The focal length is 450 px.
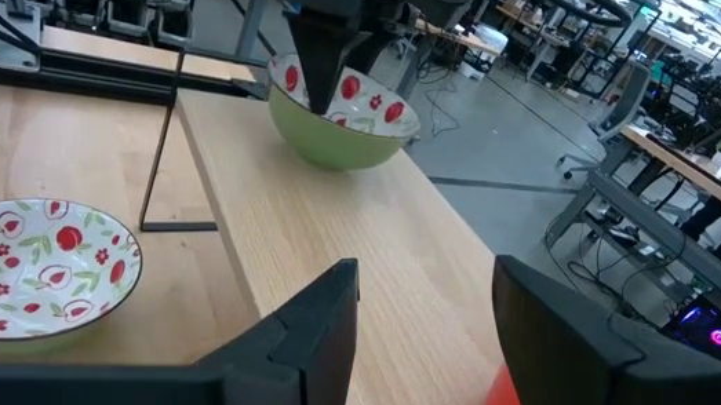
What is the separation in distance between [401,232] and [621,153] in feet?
7.793

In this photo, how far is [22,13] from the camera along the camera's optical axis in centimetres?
58.5

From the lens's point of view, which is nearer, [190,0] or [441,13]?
[441,13]

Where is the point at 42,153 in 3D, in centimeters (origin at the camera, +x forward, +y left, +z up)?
(44.3, 31.1, 4.8)

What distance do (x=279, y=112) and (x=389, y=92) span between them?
11.9cm

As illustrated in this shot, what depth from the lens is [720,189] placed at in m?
1.890

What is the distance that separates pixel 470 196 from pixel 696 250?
3.666ft

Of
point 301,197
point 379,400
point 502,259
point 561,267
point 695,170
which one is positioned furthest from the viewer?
point 561,267

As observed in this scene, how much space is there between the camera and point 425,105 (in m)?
3.482

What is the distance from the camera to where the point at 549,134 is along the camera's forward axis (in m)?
4.155

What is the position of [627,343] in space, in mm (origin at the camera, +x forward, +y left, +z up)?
(62, -38, -20)

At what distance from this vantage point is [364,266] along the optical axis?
10.50 inches

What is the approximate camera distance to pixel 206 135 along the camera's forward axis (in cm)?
31.2

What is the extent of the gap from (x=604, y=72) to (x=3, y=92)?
18.436ft

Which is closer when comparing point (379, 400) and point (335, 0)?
point (379, 400)

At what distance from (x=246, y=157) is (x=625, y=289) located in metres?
2.504

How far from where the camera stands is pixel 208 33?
2.780 metres

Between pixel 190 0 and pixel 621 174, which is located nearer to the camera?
pixel 190 0

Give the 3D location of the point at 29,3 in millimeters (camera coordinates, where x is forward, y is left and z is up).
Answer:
(618, 452, 273)

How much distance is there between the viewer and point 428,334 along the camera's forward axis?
241mm

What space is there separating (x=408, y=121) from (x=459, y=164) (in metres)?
2.570

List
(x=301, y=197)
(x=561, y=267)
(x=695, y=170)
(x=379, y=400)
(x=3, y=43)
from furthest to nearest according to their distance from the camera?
(x=561, y=267) > (x=695, y=170) > (x=3, y=43) > (x=301, y=197) > (x=379, y=400)

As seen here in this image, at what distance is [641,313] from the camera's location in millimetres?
2162
